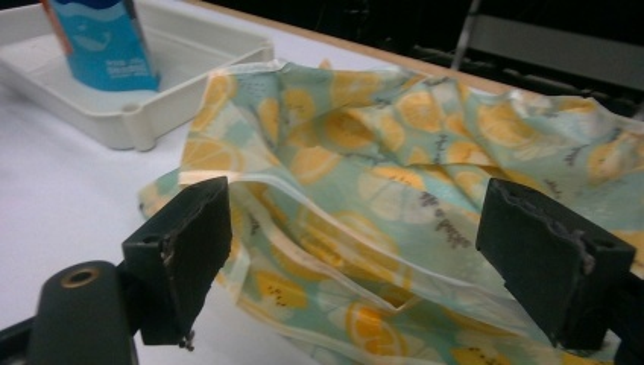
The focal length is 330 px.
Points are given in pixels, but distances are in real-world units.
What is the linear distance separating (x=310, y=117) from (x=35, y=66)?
35.4cm

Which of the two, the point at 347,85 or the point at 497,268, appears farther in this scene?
the point at 347,85

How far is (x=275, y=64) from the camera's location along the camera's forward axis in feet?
0.67

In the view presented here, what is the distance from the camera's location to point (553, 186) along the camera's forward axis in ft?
0.72

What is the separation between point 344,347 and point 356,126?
0.574ft

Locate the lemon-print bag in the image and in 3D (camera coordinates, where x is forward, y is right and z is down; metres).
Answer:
(394, 189), at (0.130, 0.029, 0.003)

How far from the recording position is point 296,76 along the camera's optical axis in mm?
216

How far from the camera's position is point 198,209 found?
0.249ft

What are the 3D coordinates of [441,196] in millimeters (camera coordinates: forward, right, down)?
(246, 89, 11)

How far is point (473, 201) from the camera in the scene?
0.788 feet

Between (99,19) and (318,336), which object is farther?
(99,19)

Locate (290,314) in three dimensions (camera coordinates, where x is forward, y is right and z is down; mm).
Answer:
(162, -15, 65)

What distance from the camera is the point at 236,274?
6.29 inches

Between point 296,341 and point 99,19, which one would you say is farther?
point 99,19

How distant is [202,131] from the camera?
15.7cm

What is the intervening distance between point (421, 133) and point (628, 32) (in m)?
1.79

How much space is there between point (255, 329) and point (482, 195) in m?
0.18

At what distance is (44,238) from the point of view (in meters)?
0.20
